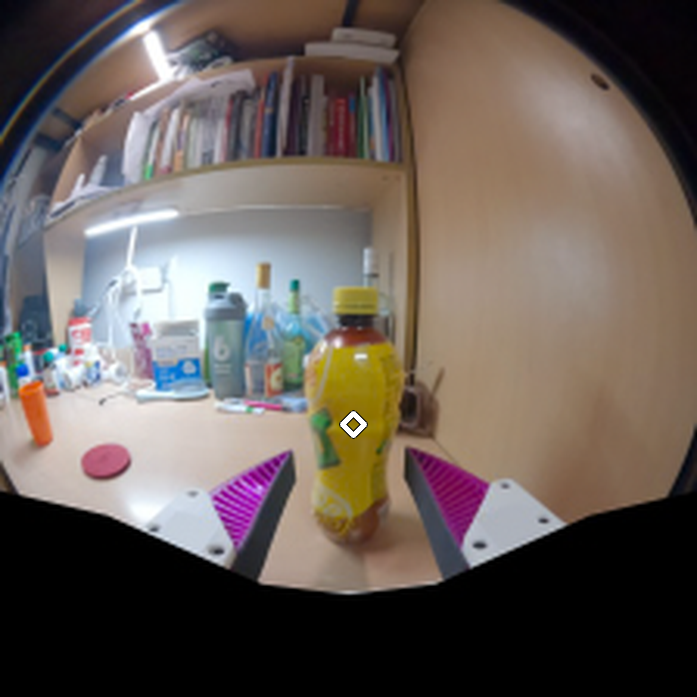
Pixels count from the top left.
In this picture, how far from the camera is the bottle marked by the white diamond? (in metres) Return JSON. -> {"answer_m": 0.165}
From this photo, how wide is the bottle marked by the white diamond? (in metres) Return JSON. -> {"answer_m": 0.057}
